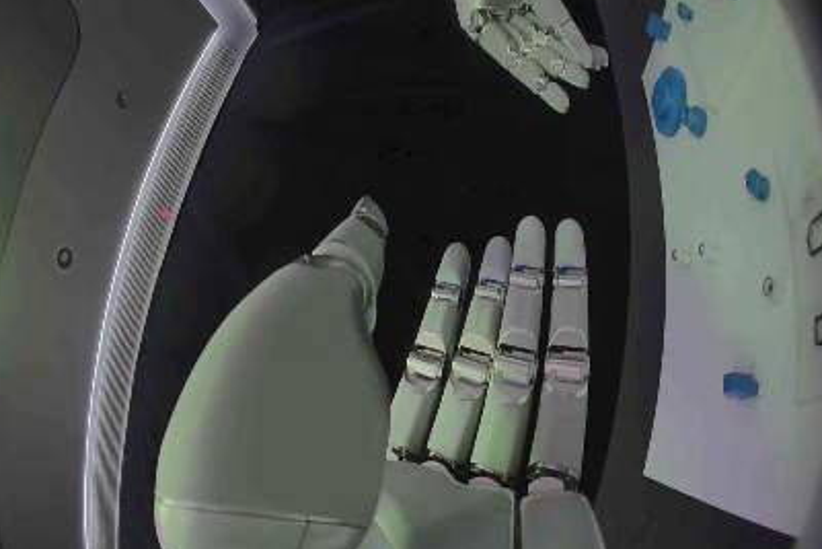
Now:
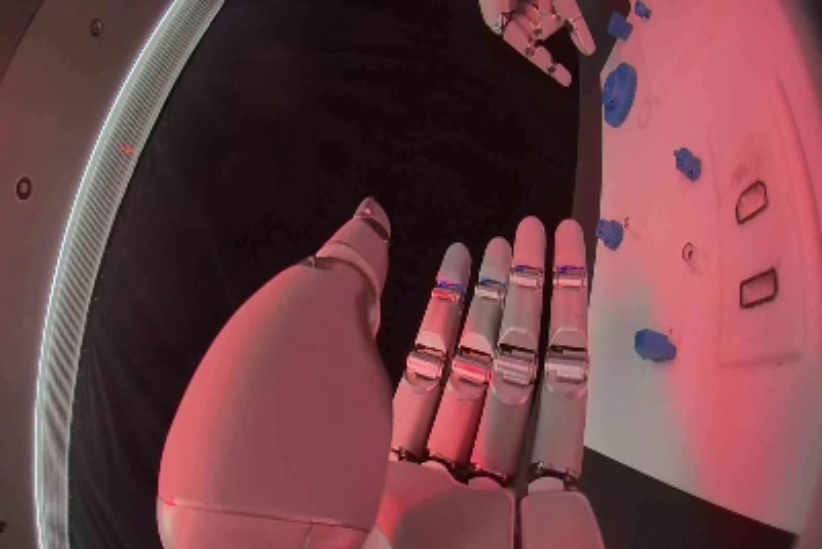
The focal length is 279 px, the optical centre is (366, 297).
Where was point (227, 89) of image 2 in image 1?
[256, 145]
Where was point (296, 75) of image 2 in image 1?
[324, 122]
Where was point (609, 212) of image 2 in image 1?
[674, 234]
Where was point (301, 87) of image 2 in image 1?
[330, 134]
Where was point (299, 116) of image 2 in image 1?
[331, 164]
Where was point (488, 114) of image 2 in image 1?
[523, 133]
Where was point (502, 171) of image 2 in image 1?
[546, 192]
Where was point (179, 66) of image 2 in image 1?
[206, 127]
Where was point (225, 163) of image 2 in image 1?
[261, 220]
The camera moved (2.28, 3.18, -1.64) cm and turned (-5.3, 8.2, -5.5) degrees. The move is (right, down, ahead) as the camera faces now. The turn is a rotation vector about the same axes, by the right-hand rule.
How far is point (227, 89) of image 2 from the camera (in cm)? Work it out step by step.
In image 1: (256, 145)
Lens distortion: too large to triangulate
Estimated depth: about 83.6 cm
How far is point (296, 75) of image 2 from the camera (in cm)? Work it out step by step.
In image 1: (324, 122)
Lens distortion: too large to triangulate
Estimated depth: about 76.4 cm
